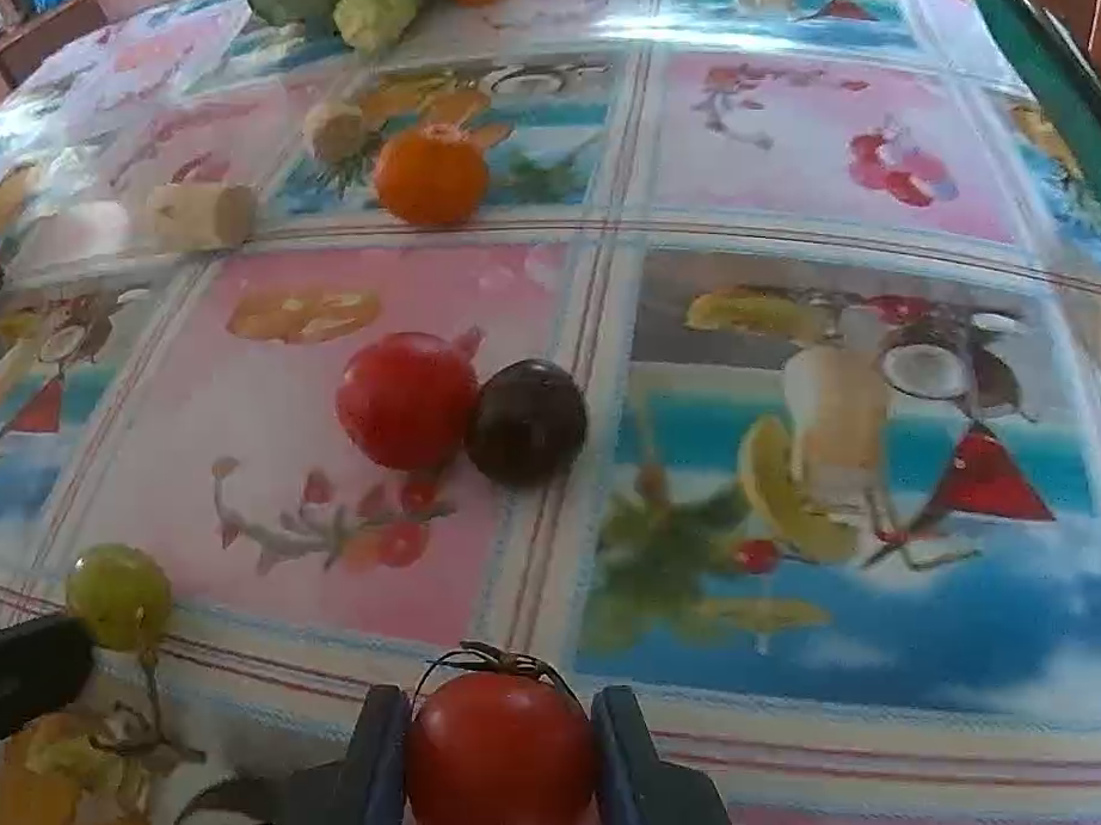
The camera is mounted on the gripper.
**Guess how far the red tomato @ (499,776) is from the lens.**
About 10.3 cm.

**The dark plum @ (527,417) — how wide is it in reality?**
About 2.4 cm.

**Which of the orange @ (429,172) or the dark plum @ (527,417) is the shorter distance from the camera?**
The dark plum.

